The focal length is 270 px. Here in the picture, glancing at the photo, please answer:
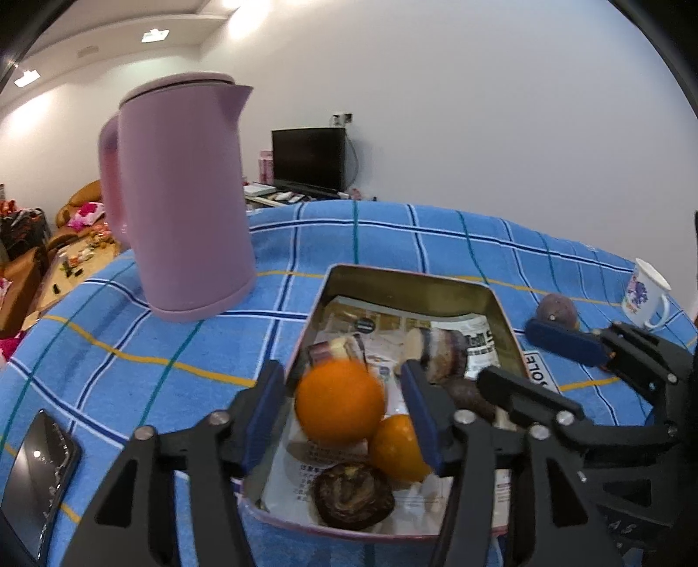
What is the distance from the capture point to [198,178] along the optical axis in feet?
0.581

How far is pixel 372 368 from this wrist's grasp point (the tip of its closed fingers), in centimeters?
7.0

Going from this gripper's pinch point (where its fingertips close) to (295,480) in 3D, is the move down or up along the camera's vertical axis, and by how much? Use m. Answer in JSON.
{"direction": "down", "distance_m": 0.065}

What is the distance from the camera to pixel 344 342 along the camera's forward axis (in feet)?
0.544

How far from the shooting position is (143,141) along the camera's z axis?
0.453 feet

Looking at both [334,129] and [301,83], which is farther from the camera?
[301,83]

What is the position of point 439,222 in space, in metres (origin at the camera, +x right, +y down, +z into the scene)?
(0.135, -0.104, 0.340)

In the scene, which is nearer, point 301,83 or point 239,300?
point 239,300

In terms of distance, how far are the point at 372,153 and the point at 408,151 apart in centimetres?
25.7

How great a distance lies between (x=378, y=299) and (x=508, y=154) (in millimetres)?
1281

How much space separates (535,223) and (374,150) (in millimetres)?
1043

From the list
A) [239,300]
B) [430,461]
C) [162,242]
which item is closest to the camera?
[430,461]

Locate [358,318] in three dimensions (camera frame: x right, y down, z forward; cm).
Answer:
(1.5, 1.8, 23.8)

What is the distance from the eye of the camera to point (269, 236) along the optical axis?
13.27 inches

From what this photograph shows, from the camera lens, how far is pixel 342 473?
10.8 centimetres

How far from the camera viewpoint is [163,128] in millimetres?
139

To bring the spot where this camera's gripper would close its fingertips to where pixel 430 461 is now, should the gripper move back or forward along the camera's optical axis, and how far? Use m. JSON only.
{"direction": "back", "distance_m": 0.062}

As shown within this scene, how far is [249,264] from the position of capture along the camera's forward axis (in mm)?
272

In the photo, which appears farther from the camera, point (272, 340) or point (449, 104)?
point (449, 104)

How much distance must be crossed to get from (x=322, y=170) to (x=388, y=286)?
66.08 inches

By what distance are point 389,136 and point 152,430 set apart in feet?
5.537

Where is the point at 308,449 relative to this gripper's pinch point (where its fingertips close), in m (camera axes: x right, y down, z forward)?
(-0.020, 0.054, 0.007)

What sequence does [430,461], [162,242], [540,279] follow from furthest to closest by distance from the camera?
[540,279]
[162,242]
[430,461]

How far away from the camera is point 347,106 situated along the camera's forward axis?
4.735ft

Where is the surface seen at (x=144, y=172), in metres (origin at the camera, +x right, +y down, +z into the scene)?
(-0.160, -0.102, 0.153)

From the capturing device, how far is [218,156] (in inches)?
7.20

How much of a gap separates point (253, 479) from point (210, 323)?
0.554 ft
